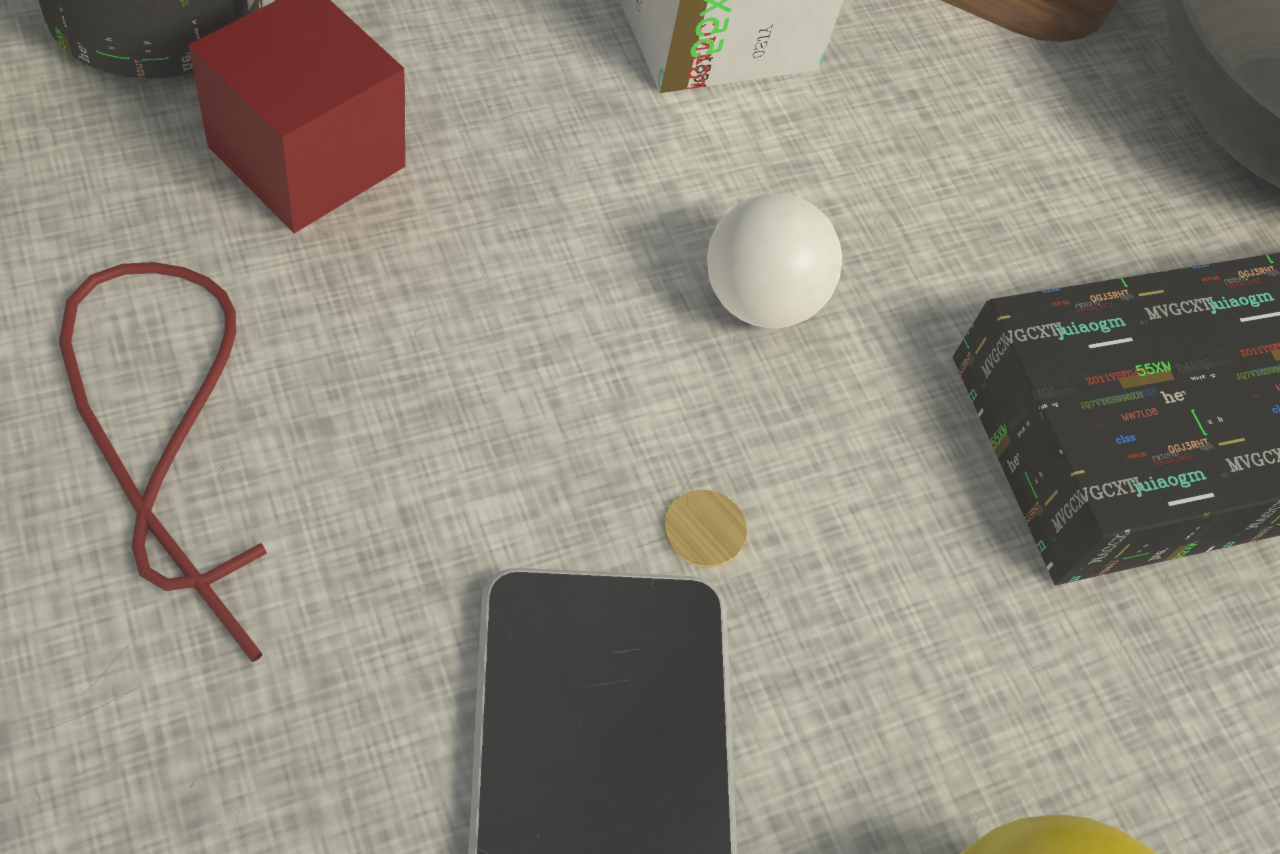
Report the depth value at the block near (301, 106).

Approximately 41.2 centimetres

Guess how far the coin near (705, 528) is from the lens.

Approximately 41.0 centimetres

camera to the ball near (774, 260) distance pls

Approximately 41.8 centimetres

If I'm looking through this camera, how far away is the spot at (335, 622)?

Approximately 38.1 centimetres

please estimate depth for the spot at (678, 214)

Approximately 47.1 centimetres

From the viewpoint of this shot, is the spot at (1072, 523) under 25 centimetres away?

No

